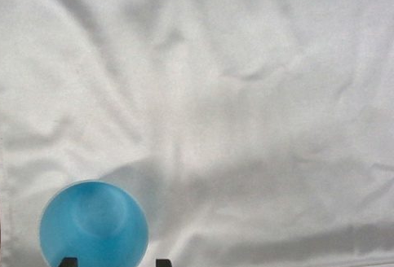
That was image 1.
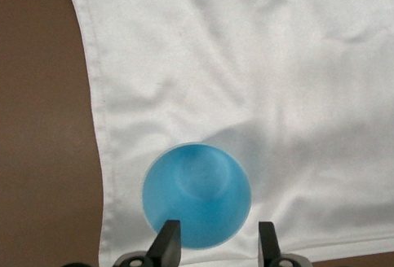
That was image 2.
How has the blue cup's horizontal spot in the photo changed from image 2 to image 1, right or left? Left.
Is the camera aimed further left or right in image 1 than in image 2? Right.
